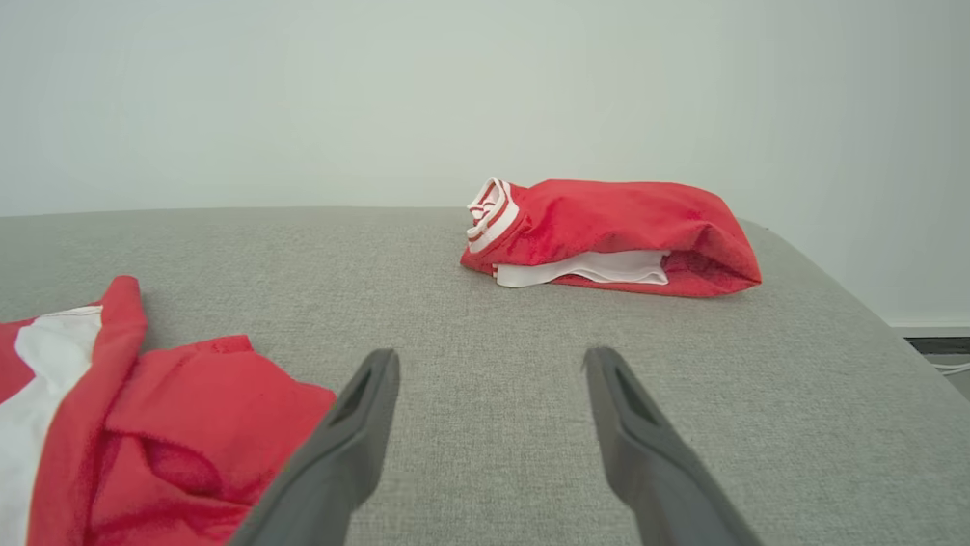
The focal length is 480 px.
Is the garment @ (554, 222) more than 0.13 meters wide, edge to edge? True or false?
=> false
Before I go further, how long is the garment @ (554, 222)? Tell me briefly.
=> Probably 0.185 meters.
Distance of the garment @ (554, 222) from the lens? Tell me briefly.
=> About 0.321 meters from the camera.
